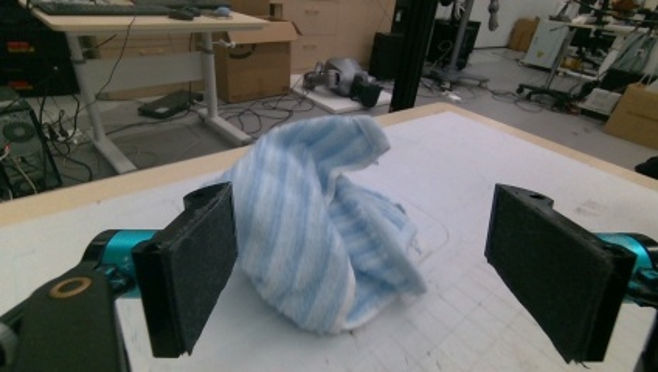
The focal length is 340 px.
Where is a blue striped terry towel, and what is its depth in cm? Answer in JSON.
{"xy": [325, 234], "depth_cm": 22.8}
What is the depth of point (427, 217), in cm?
35.5
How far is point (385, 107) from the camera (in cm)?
248.7
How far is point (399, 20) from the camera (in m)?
3.233
